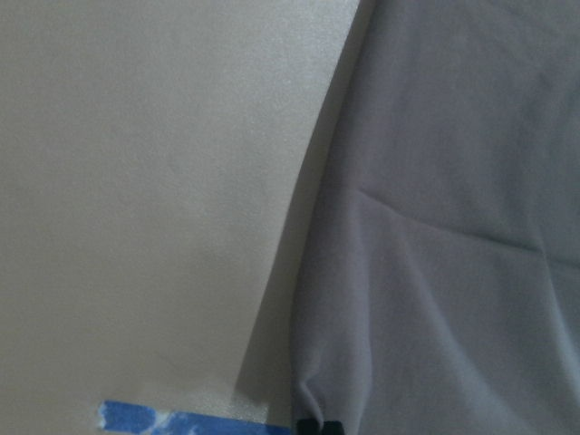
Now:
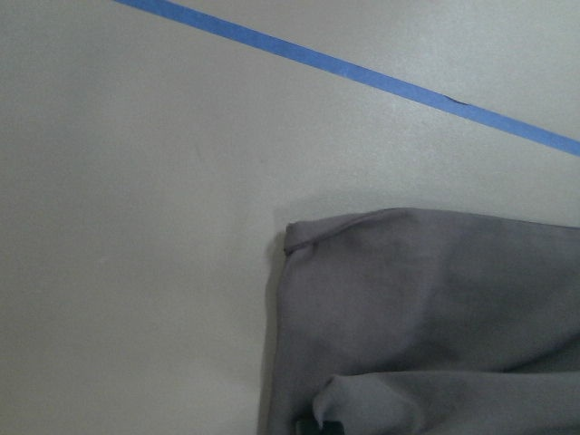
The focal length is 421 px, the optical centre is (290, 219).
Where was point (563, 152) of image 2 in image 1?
out of view
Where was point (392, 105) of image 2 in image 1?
out of view
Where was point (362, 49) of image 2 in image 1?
out of view
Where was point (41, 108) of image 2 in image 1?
out of view
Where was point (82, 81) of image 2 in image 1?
out of view
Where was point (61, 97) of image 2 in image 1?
out of view
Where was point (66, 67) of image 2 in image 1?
out of view
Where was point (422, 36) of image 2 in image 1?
out of view
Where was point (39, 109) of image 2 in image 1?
out of view
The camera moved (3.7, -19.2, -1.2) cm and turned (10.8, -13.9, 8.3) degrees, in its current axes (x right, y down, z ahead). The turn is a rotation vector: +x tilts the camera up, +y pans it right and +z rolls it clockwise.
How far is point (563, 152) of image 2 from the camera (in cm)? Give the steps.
In image 1: out of view, so can't triangulate
Estimated depth ~ 26.0 cm
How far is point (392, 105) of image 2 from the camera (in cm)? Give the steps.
In image 1: out of view, so can't triangulate
Estimated depth ~ 24.3 cm
